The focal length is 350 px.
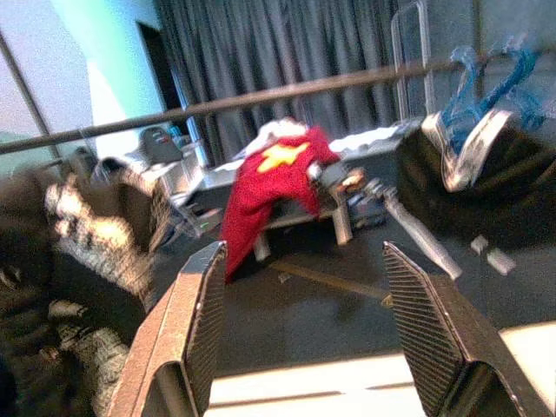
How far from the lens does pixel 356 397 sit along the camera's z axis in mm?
952

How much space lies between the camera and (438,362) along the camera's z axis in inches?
3.08

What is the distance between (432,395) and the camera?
0.080 metres

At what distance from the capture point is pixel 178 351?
0.231ft

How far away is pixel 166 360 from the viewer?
6.9 centimetres

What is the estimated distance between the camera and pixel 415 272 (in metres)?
0.092

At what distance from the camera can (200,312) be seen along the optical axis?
7.9 cm

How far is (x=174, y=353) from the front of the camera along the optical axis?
7.0 cm

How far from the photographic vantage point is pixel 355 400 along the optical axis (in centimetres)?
94.7
